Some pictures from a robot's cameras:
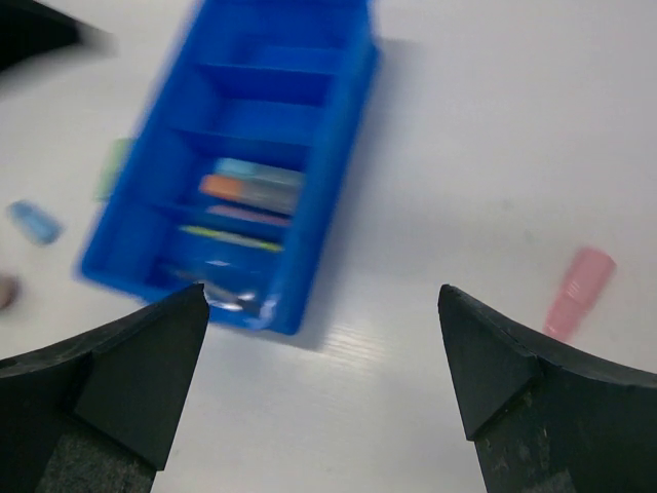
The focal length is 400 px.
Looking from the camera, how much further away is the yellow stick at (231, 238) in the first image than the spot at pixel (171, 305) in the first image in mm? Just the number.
287
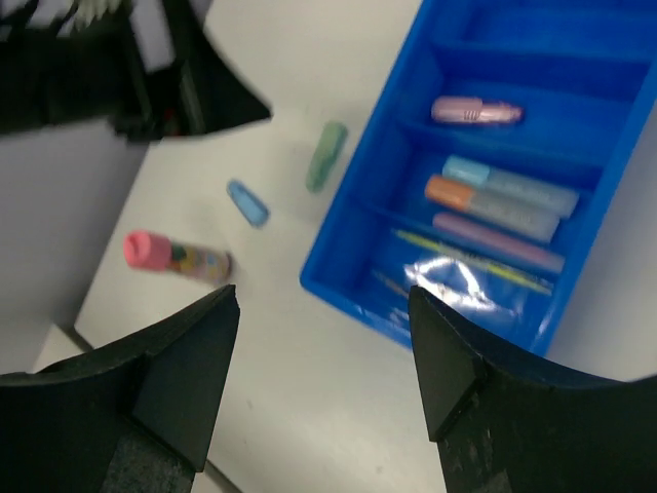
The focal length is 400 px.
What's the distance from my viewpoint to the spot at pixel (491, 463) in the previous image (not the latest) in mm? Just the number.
98
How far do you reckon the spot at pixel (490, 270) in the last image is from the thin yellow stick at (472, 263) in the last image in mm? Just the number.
16
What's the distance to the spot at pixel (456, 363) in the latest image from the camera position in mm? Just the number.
87
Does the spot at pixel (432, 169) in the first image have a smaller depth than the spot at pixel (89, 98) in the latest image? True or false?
False.
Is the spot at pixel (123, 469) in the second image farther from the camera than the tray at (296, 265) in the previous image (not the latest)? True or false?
False.
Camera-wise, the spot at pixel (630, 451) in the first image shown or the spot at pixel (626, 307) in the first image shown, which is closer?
spot at pixel (630, 451) in the first image shown
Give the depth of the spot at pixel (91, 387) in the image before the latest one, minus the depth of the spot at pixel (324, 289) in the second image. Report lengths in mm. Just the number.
-258
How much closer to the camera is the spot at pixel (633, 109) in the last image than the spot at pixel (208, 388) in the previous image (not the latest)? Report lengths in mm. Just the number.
125
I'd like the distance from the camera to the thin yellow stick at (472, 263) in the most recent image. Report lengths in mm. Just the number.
352
